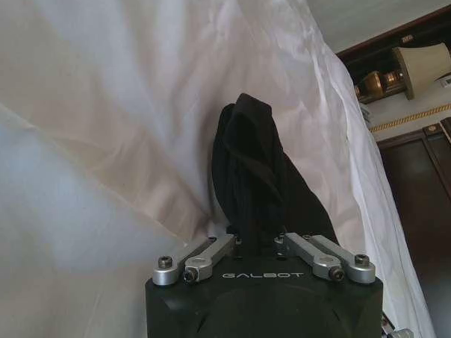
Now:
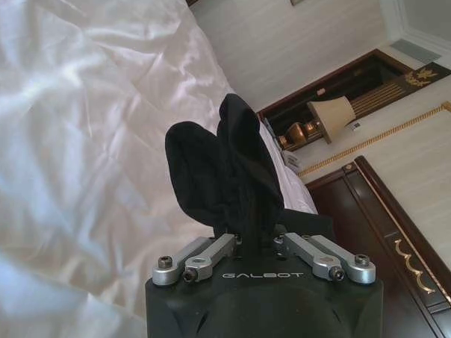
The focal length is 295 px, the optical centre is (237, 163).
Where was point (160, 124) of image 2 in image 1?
[264, 22]
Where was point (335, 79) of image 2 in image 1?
[429, 24]
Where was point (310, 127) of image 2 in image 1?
[391, 79]
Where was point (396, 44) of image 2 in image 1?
out of view
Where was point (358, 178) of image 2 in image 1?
[441, 143]
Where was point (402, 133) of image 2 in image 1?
out of view
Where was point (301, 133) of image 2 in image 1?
[379, 84]
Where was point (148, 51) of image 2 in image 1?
out of view
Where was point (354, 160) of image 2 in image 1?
[440, 122]
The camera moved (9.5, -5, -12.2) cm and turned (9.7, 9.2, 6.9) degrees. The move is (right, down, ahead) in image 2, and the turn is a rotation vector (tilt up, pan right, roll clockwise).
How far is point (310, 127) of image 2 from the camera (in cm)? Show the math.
Match in image 1: (391, 79)
Lens distortion: small
Without the rotation = (391, 79) rotated by (-9.7, -9.2, -6.9) degrees = (324, 121)
Shift in x = 324 − 310 = 14 px
Pixels from centre = 324 − 237 = 87 px
Depth = (focal length × move right − pixels from centre × move ahead) ÷ shift = (295 × 9.5 − 87 × (-12.2)) ÷ 14 = (2802.5 − (-1061.4)) ÷ 14 = 3863.9 ÷ 14 = 276.0 cm
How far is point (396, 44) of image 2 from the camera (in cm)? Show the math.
Match in image 1: out of view, so can't triangulate
Depth ≈ 336.3 cm
